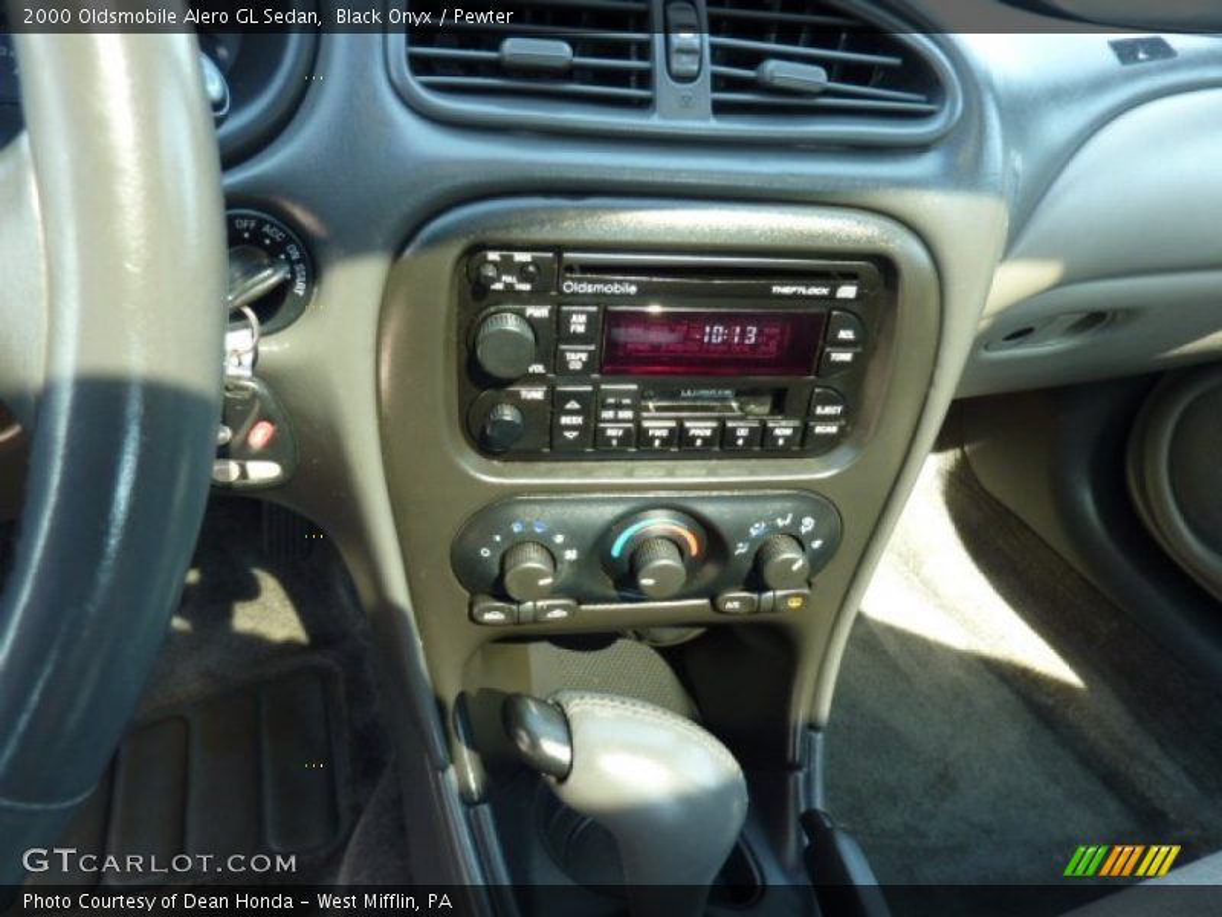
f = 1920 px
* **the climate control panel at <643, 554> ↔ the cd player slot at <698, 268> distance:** 6.0 inches
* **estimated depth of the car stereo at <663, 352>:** 34.6 inches
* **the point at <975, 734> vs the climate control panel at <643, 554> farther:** the point at <975, 734>
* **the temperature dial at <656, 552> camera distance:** 36.7 inches
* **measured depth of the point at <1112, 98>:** 36.6 inches
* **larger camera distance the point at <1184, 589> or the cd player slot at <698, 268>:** the point at <1184, 589>
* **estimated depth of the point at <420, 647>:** 38.2 inches
